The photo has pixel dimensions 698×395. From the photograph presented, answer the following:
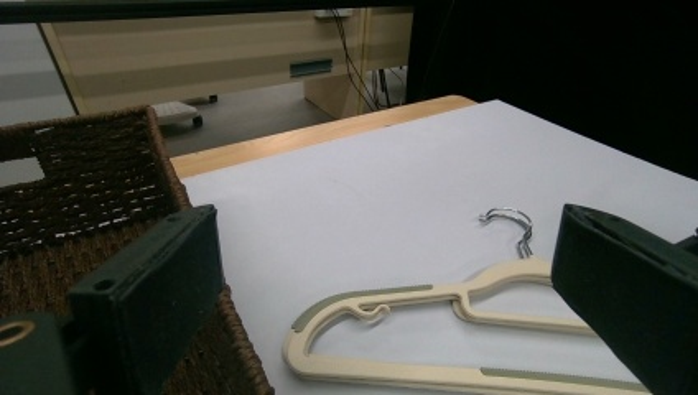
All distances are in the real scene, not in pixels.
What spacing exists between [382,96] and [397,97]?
0.11 metres

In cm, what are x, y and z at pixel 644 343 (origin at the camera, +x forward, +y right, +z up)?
(6.9, 5.7, -2.8)

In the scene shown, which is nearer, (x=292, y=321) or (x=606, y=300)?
(x=606, y=300)

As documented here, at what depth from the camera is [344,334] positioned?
281mm

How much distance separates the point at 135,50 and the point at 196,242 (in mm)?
1439

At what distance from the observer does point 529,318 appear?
295 millimetres

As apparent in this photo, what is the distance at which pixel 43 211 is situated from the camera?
0.32 m

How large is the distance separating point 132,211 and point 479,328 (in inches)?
13.61

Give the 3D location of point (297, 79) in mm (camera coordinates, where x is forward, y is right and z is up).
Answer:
(1607, -235, 531)

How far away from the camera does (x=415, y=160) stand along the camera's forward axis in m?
0.51

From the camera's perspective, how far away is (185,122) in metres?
1.93

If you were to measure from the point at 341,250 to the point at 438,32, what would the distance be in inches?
53.37

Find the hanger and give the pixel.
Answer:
(428, 292)

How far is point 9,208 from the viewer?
0.990ft

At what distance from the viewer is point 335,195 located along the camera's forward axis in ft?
1.42

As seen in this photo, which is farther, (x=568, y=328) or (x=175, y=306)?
(x=568, y=328)

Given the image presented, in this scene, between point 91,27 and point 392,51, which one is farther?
point 392,51

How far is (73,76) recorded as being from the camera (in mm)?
1170
